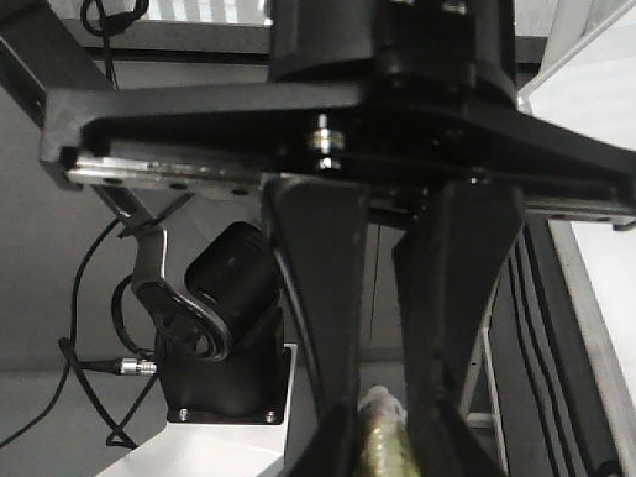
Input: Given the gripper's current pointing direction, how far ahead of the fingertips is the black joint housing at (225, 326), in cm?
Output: ~26.3 cm
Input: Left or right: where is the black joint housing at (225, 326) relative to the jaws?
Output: left
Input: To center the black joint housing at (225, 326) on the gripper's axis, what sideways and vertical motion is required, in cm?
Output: 10.9 cm to the left and 9.4 cm down
